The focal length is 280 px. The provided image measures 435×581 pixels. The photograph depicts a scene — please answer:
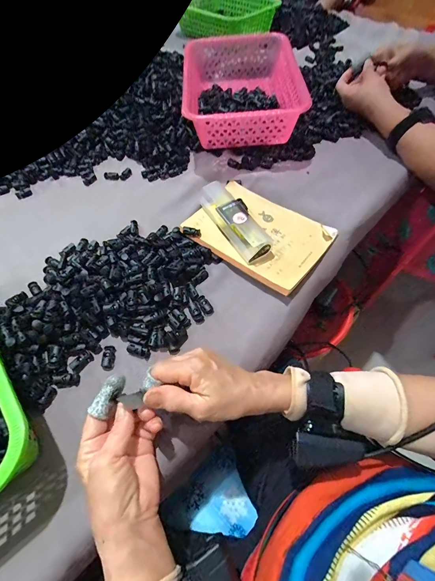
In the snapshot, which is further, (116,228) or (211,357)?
(116,228)

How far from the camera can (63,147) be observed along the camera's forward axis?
576mm

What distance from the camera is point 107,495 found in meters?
0.23

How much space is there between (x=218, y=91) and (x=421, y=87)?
1.423 feet

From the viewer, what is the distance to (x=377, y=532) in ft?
0.75

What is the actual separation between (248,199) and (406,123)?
0.963ft

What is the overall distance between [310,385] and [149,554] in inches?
7.87

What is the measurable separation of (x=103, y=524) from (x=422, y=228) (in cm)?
69.1

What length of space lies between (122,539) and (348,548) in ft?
0.58

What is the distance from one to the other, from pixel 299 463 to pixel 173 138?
22.55 inches

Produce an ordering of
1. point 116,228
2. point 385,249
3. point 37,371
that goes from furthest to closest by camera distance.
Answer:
point 385,249 → point 116,228 → point 37,371

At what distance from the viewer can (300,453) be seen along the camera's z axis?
0.29 metres

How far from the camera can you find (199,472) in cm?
41.1

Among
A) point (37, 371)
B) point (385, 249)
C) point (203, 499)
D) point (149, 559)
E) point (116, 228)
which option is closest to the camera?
point (149, 559)

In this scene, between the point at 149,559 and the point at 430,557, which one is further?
the point at 149,559

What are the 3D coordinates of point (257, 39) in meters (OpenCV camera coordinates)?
(0.083, -0.522, 0.587)

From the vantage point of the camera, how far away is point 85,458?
260 millimetres

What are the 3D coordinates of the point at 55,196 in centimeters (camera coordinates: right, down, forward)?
(-30.9, -17.9, 53.8)

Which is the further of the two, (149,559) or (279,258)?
(279,258)

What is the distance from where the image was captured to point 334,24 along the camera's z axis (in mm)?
840

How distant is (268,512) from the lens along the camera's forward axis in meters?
0.35

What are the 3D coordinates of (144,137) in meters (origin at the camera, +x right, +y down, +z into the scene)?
(-0.146, -0.305, 0.561)

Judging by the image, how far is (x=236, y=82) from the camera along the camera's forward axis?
642mm
